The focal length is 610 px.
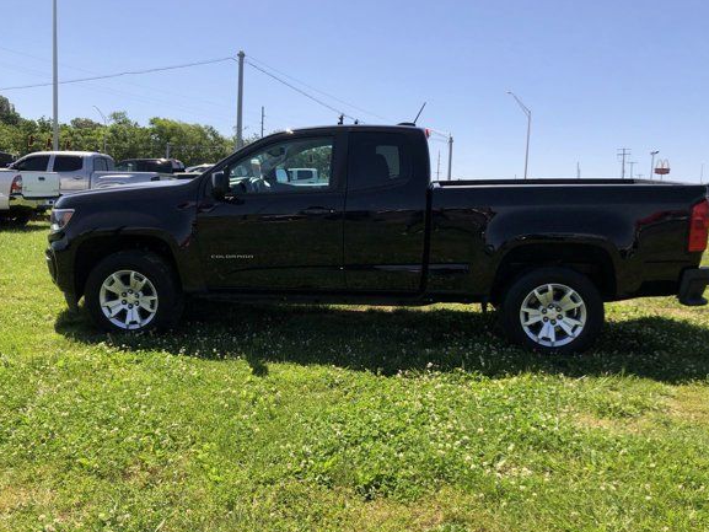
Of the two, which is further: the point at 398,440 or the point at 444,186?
the point at 444,186

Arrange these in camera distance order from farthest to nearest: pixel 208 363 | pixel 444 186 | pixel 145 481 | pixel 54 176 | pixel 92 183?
pixel 92 183 > pixel 54 176 > pixel 444 186 > pixel 208 363 > pixel 145 481

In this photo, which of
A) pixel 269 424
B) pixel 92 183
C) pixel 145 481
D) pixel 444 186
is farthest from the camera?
pixel 92 183

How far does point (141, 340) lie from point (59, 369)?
0.89m

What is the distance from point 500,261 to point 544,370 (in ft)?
3.33

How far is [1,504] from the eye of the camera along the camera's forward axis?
118 inches

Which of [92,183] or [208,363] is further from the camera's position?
[92,183]

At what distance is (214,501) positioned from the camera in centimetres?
301

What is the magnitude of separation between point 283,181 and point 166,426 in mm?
2591

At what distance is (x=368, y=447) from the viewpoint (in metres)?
3.52

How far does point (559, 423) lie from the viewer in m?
3.86

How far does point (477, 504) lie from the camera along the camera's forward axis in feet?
9.83

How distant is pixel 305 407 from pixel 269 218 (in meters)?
2.01

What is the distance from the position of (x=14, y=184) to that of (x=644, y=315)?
1348 centimetres

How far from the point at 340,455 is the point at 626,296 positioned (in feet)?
10.6

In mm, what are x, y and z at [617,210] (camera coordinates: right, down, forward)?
(2232, -469, 5171)

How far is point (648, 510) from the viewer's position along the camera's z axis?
2.91 meters

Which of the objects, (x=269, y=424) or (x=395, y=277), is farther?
(x=395, y=277)

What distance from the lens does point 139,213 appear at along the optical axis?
572 cm

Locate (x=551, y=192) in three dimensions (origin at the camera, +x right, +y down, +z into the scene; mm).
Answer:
(1685, -632, 5234)

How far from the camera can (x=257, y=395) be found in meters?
4.33

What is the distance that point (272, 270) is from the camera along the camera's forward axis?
5609 millimetres

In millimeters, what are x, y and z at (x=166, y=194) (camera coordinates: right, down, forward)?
(-1732, -657, 5698)
